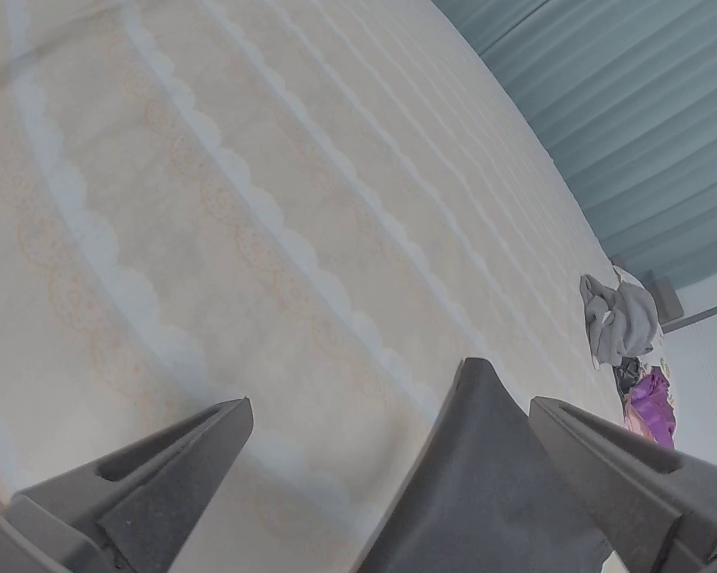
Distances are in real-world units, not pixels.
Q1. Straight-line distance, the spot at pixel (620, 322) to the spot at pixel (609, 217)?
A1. roughly 126.0 cm

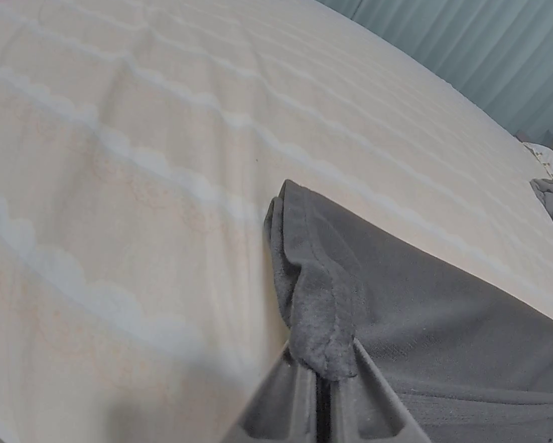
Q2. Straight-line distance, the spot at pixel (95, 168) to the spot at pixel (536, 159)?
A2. roughly 165.2 cm

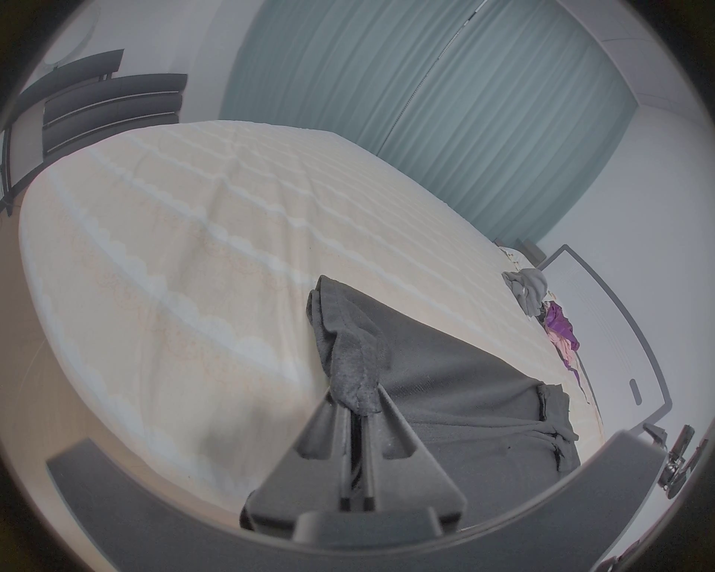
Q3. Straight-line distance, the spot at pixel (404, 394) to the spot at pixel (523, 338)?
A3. roughly 44.3 cm

